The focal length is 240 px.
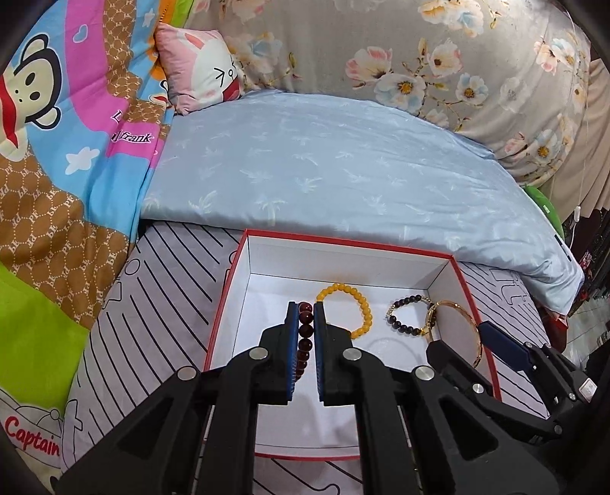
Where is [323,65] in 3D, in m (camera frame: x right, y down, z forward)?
(0.070, -0.717, 0.717)

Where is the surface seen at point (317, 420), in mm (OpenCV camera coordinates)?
(10, 142, 155)

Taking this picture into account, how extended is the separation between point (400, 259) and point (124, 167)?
40.5 centimetres

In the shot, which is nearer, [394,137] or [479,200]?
[479,200]

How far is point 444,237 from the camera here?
0.295 meters

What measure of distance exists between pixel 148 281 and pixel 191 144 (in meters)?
0.307

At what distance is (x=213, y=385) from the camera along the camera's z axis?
64 mm

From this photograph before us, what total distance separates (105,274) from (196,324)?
155 millimetres

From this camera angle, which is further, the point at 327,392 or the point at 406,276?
the point at 406,276

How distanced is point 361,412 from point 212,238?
0.896 feet

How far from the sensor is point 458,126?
81.6cm

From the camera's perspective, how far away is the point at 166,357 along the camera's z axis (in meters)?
0.170

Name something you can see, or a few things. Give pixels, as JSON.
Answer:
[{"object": "red bead bracelet", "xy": [304, 335]}]

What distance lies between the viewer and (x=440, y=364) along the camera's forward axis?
0.109 metres

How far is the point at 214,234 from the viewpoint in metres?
0.287

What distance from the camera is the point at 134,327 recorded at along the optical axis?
181 millimetres

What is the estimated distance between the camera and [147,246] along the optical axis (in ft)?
0.844

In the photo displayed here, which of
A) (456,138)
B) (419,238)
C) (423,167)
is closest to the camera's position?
(419,238)
